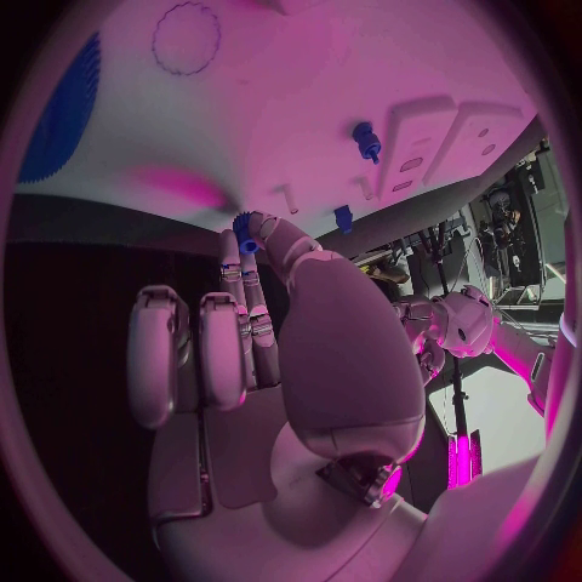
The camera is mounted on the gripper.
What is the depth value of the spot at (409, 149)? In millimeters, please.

87 mm.

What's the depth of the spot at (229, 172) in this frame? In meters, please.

0.088 m.

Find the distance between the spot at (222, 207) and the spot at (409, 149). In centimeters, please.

15.2 cm.

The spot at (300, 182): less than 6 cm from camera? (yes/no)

No.

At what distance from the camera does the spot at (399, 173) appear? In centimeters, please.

11.8 cm.

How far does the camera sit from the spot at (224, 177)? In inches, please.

3.5 in.

